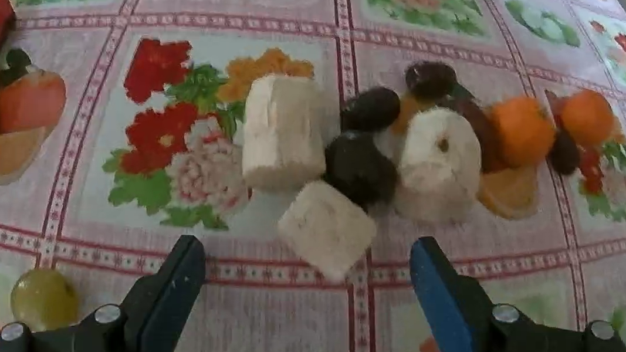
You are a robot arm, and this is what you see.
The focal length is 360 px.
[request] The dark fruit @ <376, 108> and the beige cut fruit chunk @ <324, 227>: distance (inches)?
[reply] 2.4 inches.
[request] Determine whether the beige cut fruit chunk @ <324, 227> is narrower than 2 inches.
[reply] Yes.
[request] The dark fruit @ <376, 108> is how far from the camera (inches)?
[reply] 5.8 inches.
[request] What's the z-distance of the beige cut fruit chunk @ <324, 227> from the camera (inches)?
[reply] 4.3 inches.
